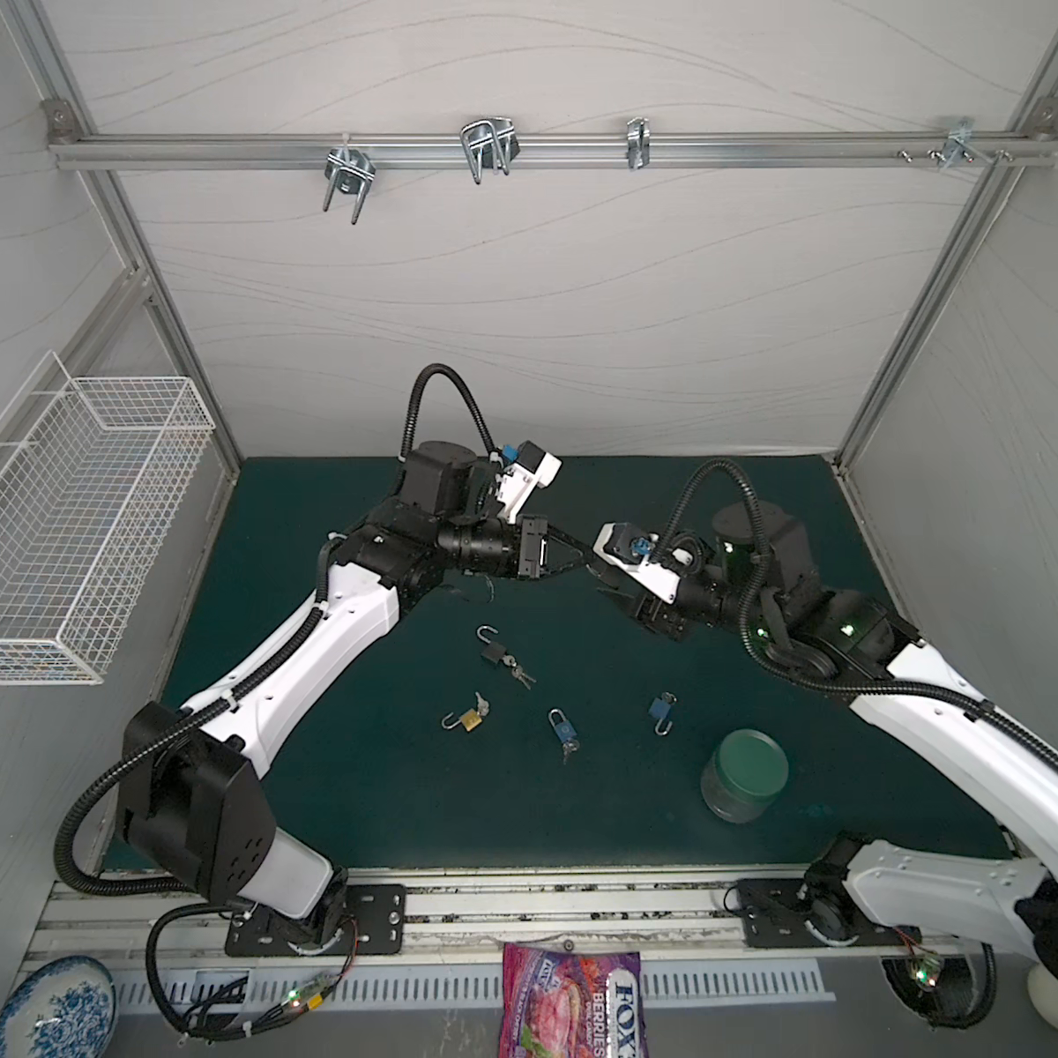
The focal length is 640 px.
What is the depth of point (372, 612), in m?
0.528
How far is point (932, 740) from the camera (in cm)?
46.5
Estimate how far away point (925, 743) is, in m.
0.472
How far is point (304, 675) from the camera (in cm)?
48.0
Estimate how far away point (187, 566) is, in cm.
111.4
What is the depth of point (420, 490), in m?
0.603
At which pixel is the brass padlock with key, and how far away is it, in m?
(473, 718), 0.906 m
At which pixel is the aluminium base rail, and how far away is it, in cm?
(446, 911), 76.4 cm
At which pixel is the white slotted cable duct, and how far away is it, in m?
(762, 981), 0.718 m
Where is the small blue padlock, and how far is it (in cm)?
(660, 707), 92.3 cm
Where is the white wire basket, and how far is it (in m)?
(37, 554), 0.699 m
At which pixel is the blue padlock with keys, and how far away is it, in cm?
(566, 733), 89.4 cm
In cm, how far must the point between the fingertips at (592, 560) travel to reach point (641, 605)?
9.5
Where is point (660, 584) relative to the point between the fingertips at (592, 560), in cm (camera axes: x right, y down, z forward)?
5.4, 1.7, -9.4
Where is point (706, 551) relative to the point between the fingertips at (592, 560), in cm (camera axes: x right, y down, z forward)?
10.8, -1.3, -6.0
